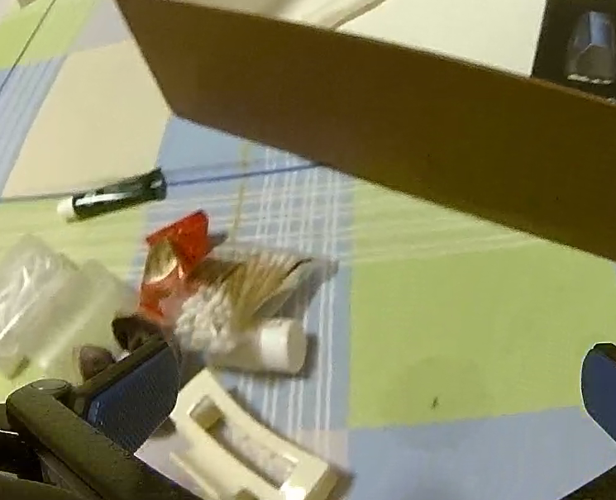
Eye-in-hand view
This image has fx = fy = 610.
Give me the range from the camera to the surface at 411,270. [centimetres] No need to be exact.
33
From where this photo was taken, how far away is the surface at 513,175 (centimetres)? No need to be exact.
29
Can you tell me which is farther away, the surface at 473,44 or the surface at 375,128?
surface at 473,44
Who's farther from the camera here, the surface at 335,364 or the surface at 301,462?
surface at 335,364
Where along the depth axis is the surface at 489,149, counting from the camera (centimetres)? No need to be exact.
28
